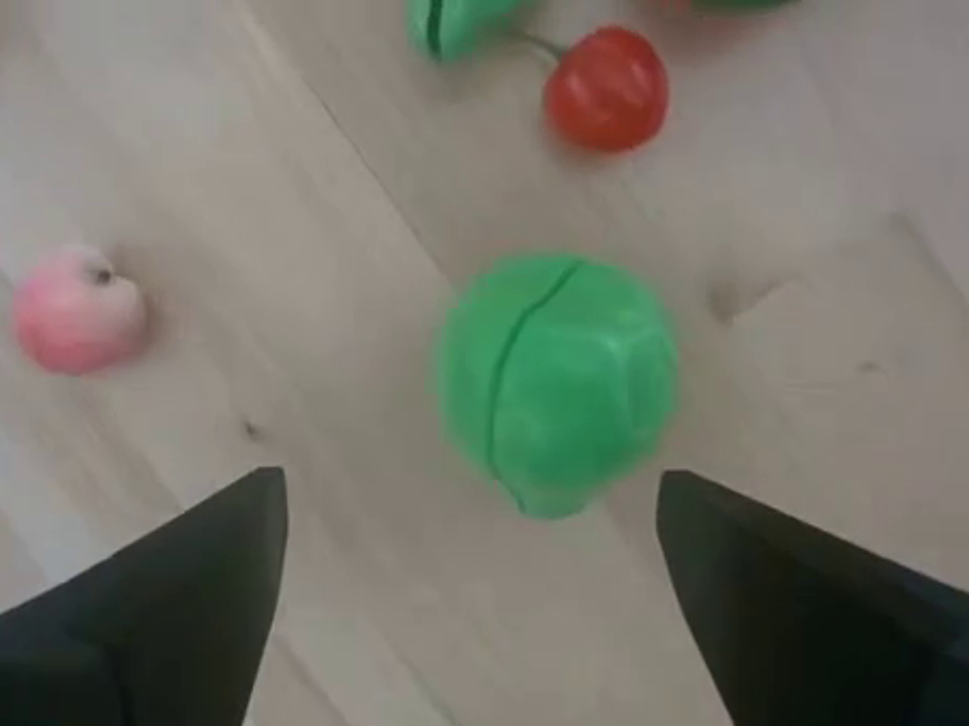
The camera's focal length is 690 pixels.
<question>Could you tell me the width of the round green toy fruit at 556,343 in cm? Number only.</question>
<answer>4.8</answer>
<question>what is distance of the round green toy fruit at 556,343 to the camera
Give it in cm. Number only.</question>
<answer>12.9</answer>
